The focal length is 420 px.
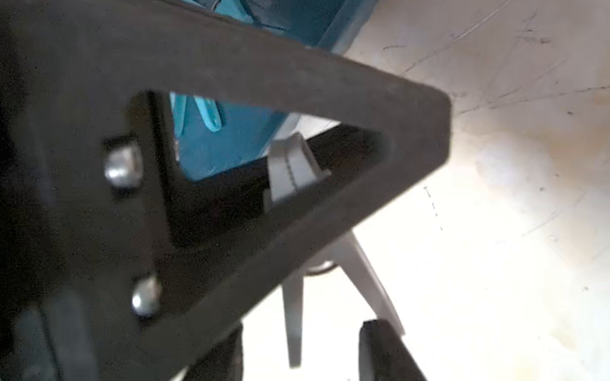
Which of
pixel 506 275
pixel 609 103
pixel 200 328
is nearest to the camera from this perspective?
pixel 200 328

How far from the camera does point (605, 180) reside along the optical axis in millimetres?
185

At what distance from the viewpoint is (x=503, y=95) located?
0.19 m

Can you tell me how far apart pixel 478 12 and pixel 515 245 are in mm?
101

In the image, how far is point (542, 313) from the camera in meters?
0.20

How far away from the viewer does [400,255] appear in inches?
8.51

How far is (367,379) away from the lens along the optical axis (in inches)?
3.65

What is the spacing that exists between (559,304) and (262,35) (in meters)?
0.19

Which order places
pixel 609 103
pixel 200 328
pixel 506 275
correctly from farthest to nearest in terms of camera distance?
pixel 506 275
pixel 609 103
pixel 200 328

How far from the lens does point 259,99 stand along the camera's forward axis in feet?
0.22

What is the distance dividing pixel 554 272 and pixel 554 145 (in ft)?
0.17

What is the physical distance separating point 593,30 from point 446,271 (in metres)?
0.12

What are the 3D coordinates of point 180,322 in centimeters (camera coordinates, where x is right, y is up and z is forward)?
(-2.1, -2.0, 7.4)

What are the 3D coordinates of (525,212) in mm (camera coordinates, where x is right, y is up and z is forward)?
(98, -8, 197)

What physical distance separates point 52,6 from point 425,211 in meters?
0.19

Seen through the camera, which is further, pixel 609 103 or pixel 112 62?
pixel 609 103

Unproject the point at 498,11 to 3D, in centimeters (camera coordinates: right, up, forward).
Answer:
(8.8, 7.7, 18.7)

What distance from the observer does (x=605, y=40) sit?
17.7cm

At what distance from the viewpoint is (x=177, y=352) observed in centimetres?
7.6

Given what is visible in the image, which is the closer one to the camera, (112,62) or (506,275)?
(112,62)

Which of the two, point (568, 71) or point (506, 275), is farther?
point (506, 275)

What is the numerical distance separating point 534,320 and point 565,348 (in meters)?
0.01

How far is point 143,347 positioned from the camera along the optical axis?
71 mm
